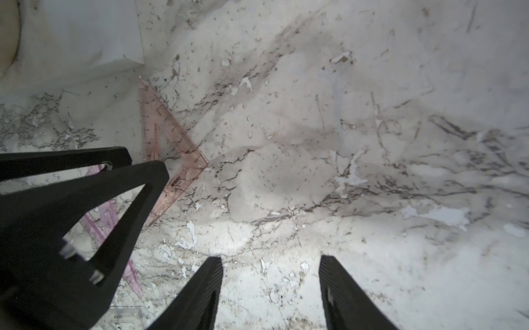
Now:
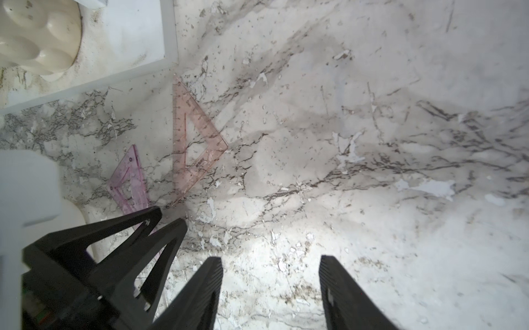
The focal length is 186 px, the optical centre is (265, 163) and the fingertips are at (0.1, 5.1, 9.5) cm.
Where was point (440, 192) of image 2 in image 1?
[453, 221]
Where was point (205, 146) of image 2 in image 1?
[181, 163]
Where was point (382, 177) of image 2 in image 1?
[387, 203]
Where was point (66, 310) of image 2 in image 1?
out of view
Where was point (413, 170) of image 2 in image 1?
[422, 195]
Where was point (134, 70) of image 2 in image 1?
[89, 70]
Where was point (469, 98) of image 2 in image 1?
[490, 114]
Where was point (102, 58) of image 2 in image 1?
[49, 55]
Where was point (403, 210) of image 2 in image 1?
[410, 239]
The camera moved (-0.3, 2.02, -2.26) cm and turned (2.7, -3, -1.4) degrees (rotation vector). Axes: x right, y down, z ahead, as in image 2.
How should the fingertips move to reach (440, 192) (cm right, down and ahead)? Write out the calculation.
Match in image 1: (453, 221)
Lens distortion: small
Corrected for the turn = (453, 221) rotated by (-2.7, 3, 1.4) degrees = (476, 240)
Disparity in y = 240 − 192 = 48 px
Pixels from centre = 240 − 163 = 77 px
Depth = (focal length × move down − pixels from centre × move ahead) / disparity = (186 × 2.02 − 77 × (-2.26)) / 48 = (375.72 − (-174.02)) / 48 = 549.74 / 48 = 11.5 cm
Right of the camera = (x − centre x) × depth / focal length = (440 − 265) × 11.5 / 186 = 10.8 cm
Down from the camera = (y − centre y) × depth / focal length = (192 − 163) × 11.5 / 186 = 1.8 cm
Offset = (right, down, depth) − fingertips = (10.8, 1.8, 11.5) − (0.1, 5.1, 9.5) = (10.7, -3.3, 2.0) cm
Between the fingers? no
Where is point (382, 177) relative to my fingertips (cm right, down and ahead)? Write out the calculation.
Match in image 1: (387, 203)
Lens distortion: small
Corrected for the turn = (387, 203) rotated by (-2.7, 3, 1.4) degrees = (402, 217)
Disparity in y = 217 − 177 = 40 px
Pixels from centre = 217 − 163 = 54 px
Depth = (focal length × move down − pixels from centre × move ahead) / disparity = (186 × 2.02 − 54 × (-2.26)) / 40 = (375.72 − (-122.04)) / 40 = 497.76 / 40 = 12.4 cm
Right of the camera = (x − centre x) × depth / focal length = (382 − 265) × 12.4 / 186 = 7.8 cm
Down from the camera = (y − centre y) × depth / focal length = (177 − 163) × 12.4 / 186 = 0.9 cm
Offset = (right, down, depth) − fingertips = (7.8, 0.9, 12.4) − (0.1, 5.1, 9.5) = (7.7, -4.2, 2.9) cm
Between the fingers? no
